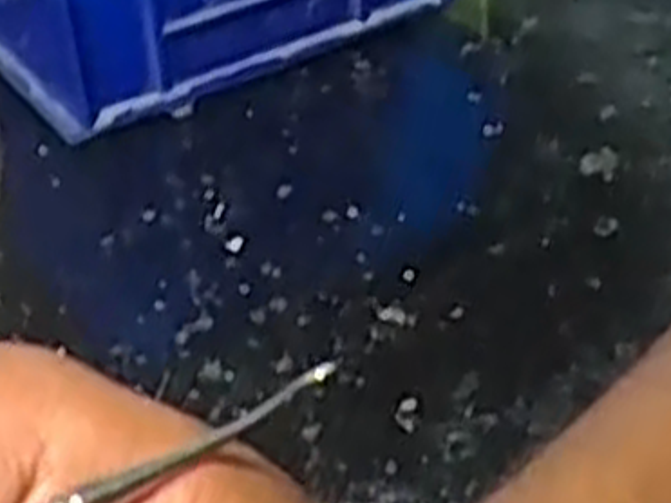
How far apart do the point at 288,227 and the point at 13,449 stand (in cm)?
25.0

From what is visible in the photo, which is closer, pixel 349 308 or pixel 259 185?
pixel 349 308

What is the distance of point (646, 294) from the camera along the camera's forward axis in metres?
0.37

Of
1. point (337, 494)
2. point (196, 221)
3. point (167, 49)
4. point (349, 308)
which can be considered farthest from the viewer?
point (167, 49)

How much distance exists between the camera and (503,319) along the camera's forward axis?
0.36 meters

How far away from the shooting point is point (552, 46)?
0.48 metres

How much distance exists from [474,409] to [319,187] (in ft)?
0.35

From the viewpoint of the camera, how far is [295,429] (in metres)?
0.34

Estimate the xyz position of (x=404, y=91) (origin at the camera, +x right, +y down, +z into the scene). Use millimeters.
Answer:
(23, -52, 472)

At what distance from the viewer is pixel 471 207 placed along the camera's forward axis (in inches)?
16.05

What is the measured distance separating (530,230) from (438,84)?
96 mm

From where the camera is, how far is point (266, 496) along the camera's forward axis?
16.9 cm

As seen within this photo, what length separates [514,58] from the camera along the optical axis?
0.48 m

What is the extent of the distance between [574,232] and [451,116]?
74 millimetres

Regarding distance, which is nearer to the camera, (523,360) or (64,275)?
(523,360)

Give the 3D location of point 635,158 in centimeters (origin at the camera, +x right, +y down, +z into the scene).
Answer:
(8.5, -2.7, 42.0)

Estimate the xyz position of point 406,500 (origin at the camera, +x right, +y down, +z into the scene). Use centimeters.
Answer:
(1.5, 5.3, 31.4)

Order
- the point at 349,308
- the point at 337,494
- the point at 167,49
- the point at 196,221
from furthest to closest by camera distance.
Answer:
the point at 167,49 > the point at 196,221 > the point at 349,308 > the point at 337,494

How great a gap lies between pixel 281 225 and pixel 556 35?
0.449ft

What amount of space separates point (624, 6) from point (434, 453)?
0.744 ft

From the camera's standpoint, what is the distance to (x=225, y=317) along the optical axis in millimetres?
375

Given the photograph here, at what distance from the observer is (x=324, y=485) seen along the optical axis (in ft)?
1.07

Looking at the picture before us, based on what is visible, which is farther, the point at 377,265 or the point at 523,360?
the point at 377,265
